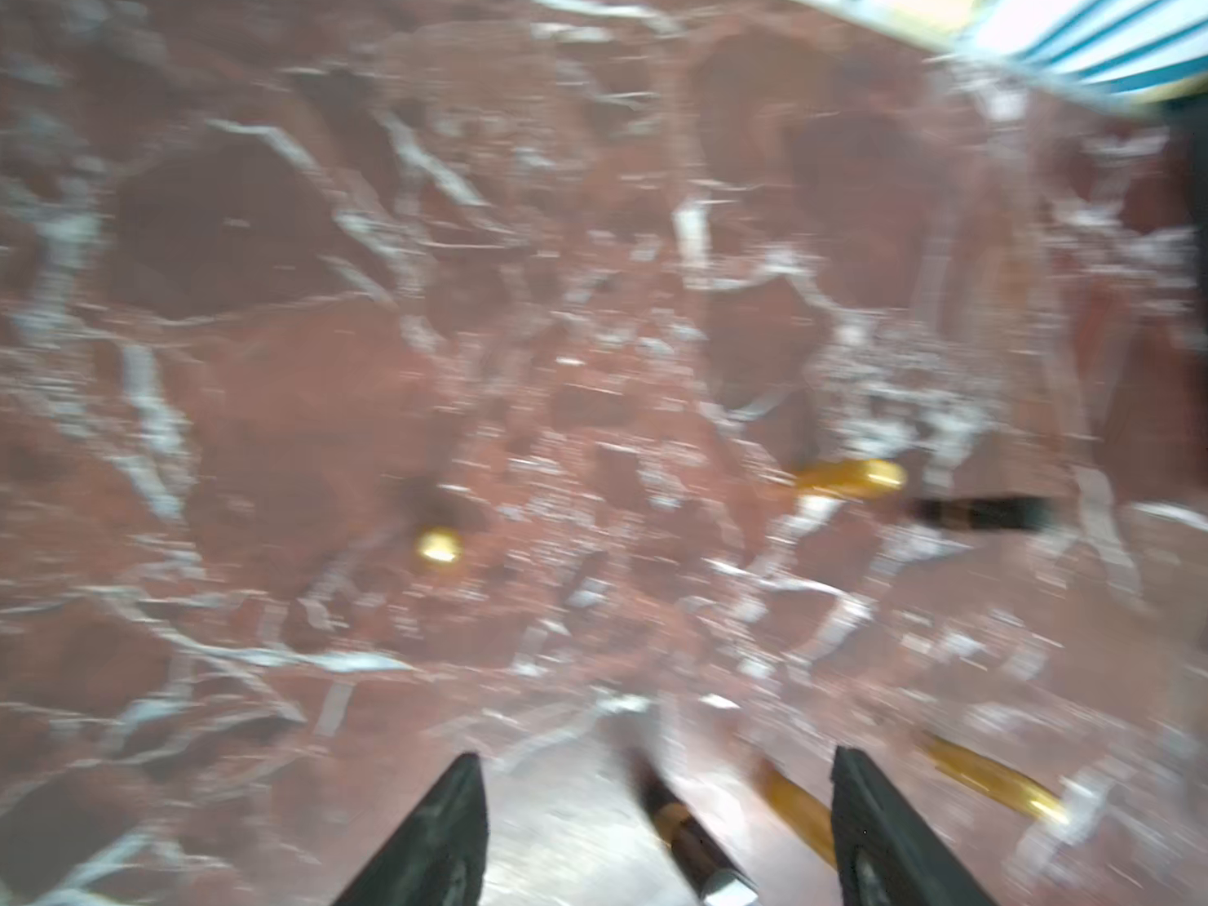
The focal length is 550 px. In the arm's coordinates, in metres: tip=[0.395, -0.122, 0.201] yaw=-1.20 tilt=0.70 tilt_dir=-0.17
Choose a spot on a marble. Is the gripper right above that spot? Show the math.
Marble: at (337, 262)
Spot straight below the gripper: (508, 619)
Offset right in the picture ≈ -0.079 m
Offset up in the picture ≈ 0.154 m
Picture right, in the arm's axes = (cos(yaw), sin(yaw)) = (cos(-1.20), sin(-1.20)) = (0.362, -0.932)
Picture up, in the arm's axes = (-sin(yaw), cos(yaw)) = (0.932, 0.362)
Move = offset right * picture right + offset up * picture up = -0.079 * (0.362, -0.932) + 0.154 * (0.932, 0.362) = (0.115, 0.129) m
Goal = tip + move = (0.395, -0.122) + (0.115, 0.129) = (0.510, 0.007) m
Length of the move = sqrt(0.115^2 + 0.129^2) = 0.173 m
Lined up (within 0.02 m)? 0.173 >= 0.02, so no
